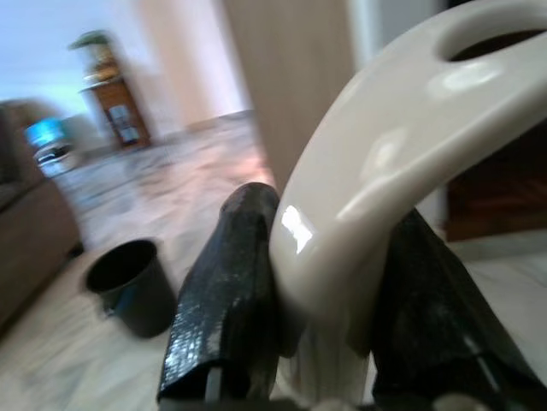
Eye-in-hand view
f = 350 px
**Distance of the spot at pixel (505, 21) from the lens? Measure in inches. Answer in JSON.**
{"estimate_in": 3.5}

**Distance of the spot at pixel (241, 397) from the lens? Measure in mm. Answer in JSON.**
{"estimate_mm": 82}

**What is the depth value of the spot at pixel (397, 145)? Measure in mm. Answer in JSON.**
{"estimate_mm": 84}

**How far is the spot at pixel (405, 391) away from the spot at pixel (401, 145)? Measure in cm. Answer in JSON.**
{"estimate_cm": 6.1}

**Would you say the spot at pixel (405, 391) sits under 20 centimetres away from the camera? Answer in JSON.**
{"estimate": true}

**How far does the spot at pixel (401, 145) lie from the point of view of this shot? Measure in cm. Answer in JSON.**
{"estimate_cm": 8.3}

